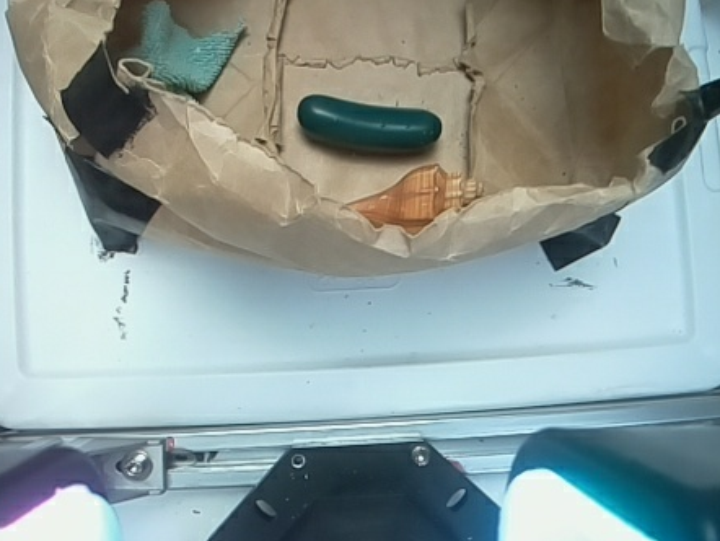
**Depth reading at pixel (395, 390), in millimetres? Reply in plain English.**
It's about 279 millimeters away.

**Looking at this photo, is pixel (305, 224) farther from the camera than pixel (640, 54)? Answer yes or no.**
No.

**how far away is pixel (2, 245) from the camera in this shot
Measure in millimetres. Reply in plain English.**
It's roughly 263 millimeters from the lens.

